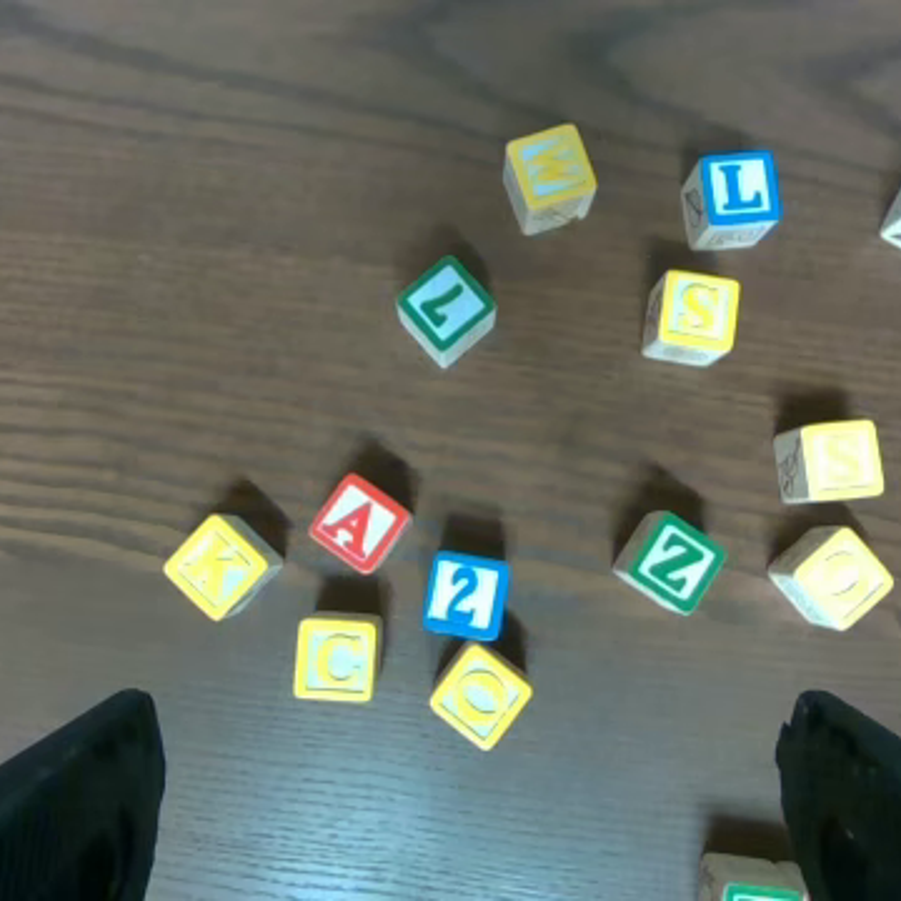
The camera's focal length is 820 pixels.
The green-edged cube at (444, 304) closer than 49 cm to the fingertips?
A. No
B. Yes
B
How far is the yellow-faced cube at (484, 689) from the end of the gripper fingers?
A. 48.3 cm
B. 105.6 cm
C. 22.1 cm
C
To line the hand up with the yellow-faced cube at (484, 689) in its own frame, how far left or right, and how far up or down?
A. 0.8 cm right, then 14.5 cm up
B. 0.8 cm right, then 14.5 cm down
B
